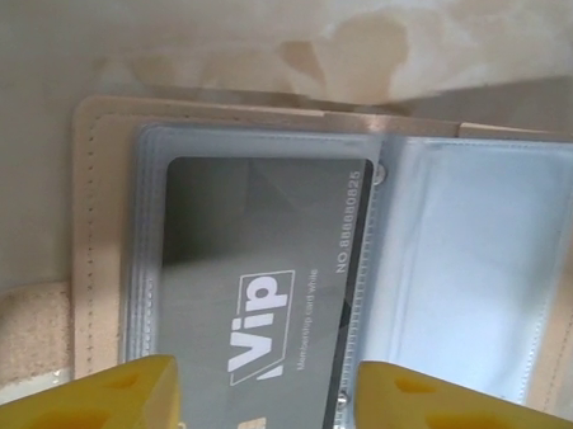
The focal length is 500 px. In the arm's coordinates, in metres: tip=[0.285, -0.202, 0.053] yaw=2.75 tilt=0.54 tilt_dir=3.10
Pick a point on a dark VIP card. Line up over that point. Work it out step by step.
Dark VIP card: pixel (264, 231)
Where the gripper would land: (203, 312)
Offset right in the picture ~ 0.016 m
Offset up in the picture ~ 0.019 m
Picture right, in the arm's axes = (cos(yaw), sin(yaw)) = (cos(2.75), sin(2.75)) = (-0.924, 0.382)
Picture up, in the arm's axes = (-sin(yaw), cos(yaw)) = (-0.382, -0.924)
Move = offset right * picture right + offset up * picture up = 0.016 * (-0.924, 0.382) + 0.019 * (-0.382, -0.924) = (-0.022, -0.011) m
New position = tip + move = (0.285, -0.202) + (-0.022, -0.011) = (0.263, -0.213) m
Distance to move = sqrt((-0.022)**2 + (-0.011)**2) = 0.025 m
Lined up before the move (within 0.02 m)? 0.025 >= 0.02, so no
